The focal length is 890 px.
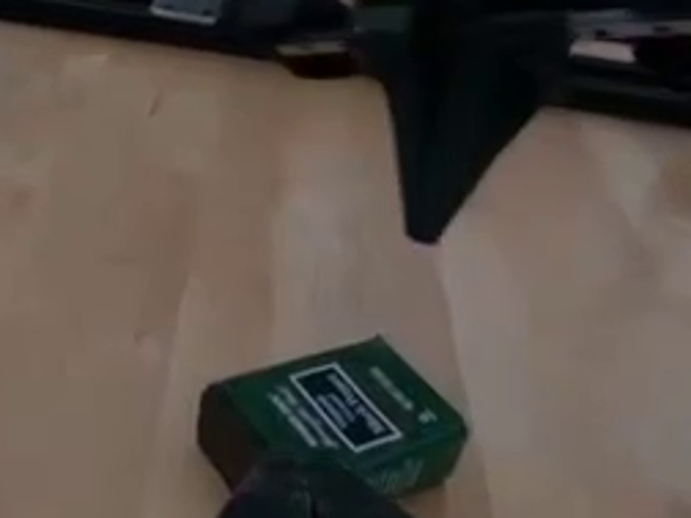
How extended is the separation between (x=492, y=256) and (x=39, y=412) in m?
0.27

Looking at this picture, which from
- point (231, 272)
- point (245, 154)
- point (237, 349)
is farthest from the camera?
point (245, 154)

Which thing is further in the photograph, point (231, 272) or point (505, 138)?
point (231, 272)

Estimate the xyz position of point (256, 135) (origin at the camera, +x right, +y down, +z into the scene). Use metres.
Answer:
(-0.058, -0.077, 0.570)

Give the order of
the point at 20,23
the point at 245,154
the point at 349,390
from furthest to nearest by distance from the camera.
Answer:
the point at 20,23, the point at 245,154, the point at 349,390

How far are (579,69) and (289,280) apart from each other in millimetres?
398

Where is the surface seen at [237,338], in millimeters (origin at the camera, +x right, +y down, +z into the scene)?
(-49, 36, 394)

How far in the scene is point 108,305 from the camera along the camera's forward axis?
1.291ft

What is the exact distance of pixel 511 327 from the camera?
0.45 meters

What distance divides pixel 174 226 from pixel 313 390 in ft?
0.55

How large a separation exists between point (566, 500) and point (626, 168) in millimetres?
342

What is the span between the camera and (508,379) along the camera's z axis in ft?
1.35

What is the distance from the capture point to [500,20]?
32.7 centimetres

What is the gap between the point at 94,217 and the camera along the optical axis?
1.490ft

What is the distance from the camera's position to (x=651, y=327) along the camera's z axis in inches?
18.65

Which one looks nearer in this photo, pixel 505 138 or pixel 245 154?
pixel 505 138

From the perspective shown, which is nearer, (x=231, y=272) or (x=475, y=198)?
(x=231, y=272)

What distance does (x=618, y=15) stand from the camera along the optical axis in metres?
0.32

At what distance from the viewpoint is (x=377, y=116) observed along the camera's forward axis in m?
0.64

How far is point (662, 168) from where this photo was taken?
65.2 cm

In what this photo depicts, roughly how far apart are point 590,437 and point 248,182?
239mm

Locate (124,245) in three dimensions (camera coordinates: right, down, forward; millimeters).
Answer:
(-111, -7, 437)

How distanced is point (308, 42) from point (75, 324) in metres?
0.16
